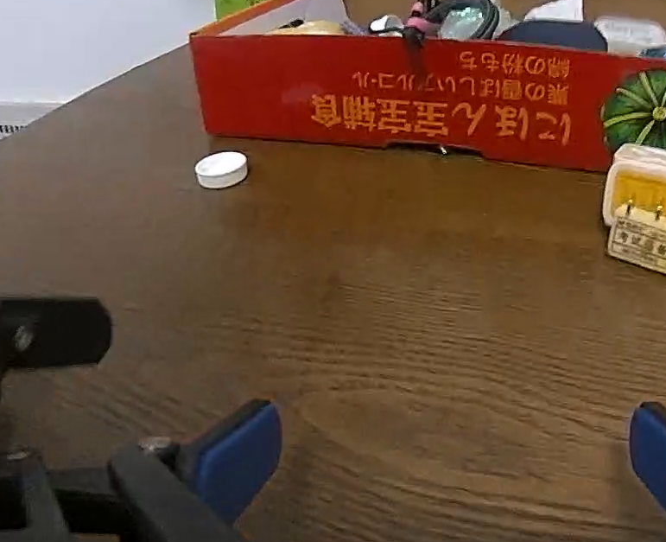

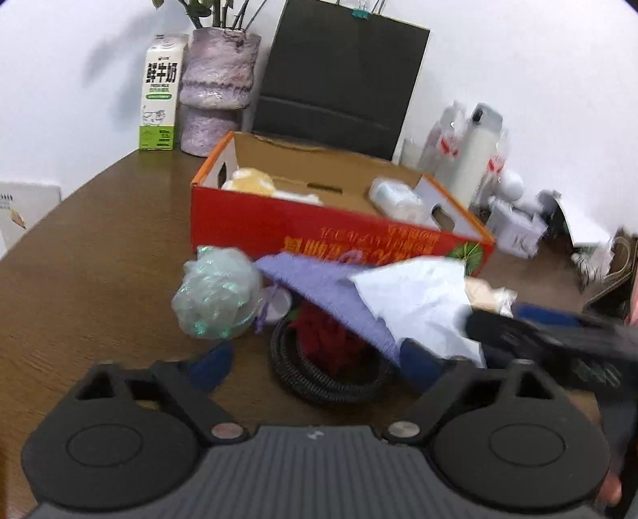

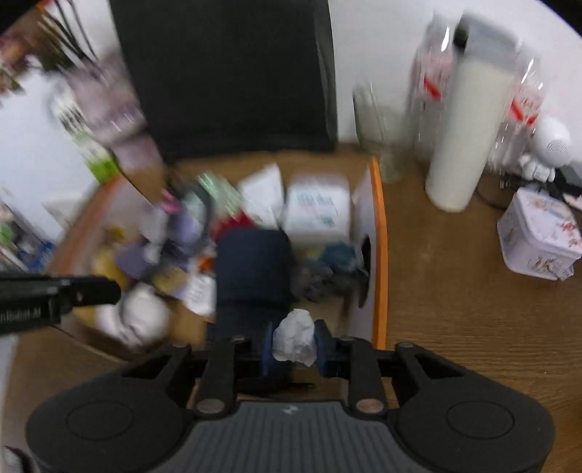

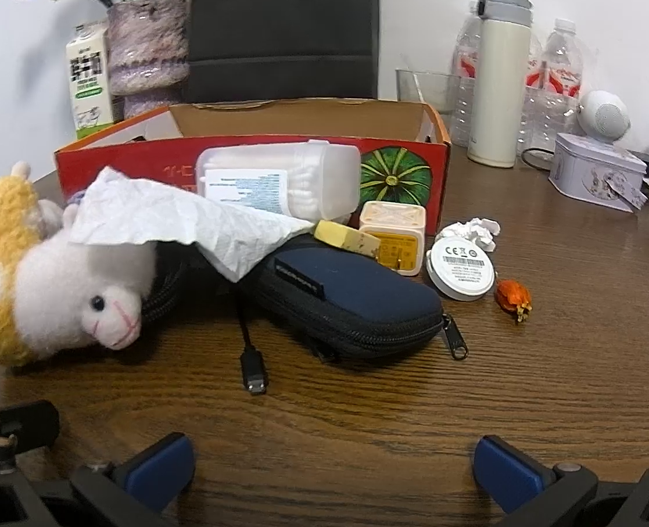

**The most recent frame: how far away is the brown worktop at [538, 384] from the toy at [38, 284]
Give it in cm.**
24.3 centimeters

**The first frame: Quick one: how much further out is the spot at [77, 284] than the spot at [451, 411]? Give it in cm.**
9.2 centimeters

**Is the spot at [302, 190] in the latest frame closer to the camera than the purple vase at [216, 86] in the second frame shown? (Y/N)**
Y

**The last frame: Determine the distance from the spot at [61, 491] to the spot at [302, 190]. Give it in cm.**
19.5 centimeters

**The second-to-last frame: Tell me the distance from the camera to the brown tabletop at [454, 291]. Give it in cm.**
23.8 centimeters

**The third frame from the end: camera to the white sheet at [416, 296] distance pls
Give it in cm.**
21.7 centimeters

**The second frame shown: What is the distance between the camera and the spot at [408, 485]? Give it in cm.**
4.1 centimeters

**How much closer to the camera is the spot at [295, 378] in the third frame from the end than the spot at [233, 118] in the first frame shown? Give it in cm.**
22.6 centimeters

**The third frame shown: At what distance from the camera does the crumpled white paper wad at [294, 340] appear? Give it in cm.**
12.1 centimeters

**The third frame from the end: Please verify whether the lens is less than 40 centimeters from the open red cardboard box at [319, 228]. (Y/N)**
Y

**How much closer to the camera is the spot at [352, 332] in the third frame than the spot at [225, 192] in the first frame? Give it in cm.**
14.4 centimeters

